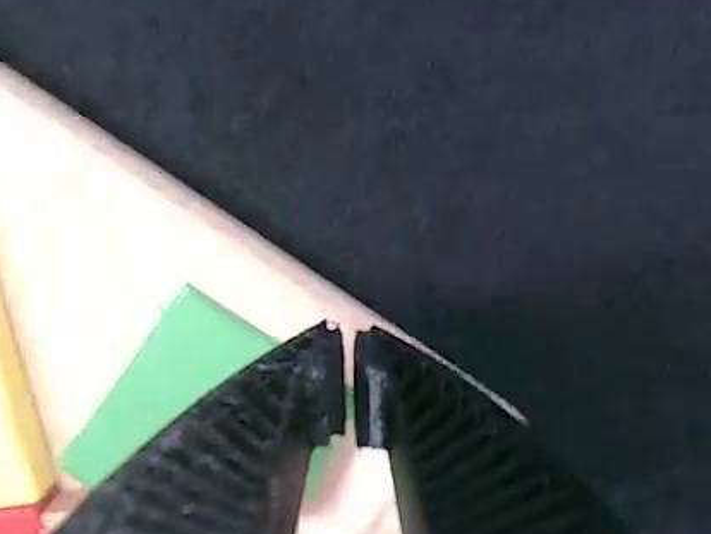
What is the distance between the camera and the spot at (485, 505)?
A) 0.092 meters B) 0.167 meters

A)

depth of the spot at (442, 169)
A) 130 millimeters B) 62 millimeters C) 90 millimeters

A)

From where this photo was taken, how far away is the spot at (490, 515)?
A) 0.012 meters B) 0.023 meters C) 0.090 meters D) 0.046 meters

C)

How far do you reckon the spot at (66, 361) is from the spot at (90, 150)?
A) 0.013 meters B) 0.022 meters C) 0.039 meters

C)

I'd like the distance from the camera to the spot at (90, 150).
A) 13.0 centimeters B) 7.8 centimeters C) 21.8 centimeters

A)

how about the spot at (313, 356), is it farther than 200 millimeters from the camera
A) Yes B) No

B)

